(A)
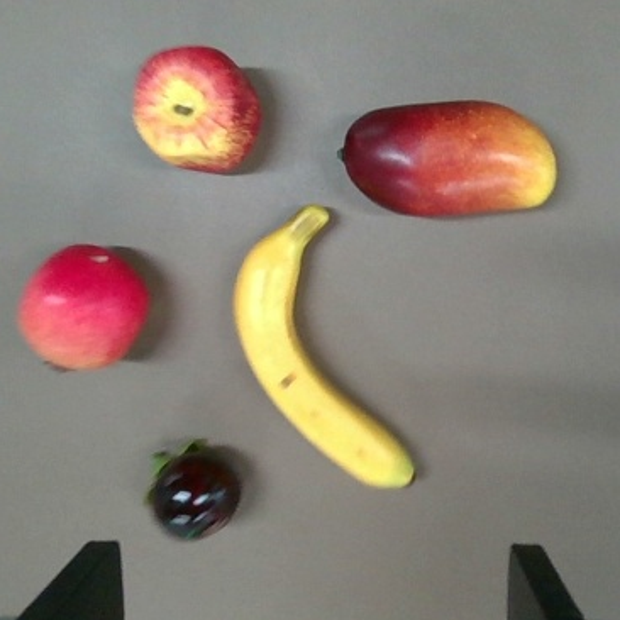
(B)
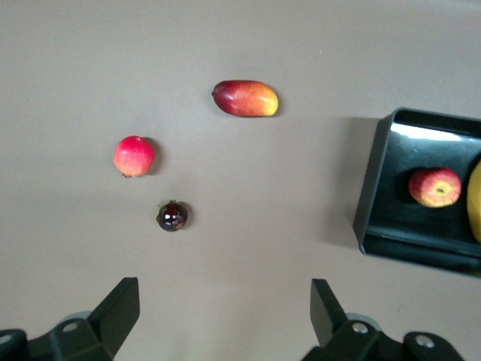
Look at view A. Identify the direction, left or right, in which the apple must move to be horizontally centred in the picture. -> Right.
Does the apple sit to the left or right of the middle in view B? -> Right.
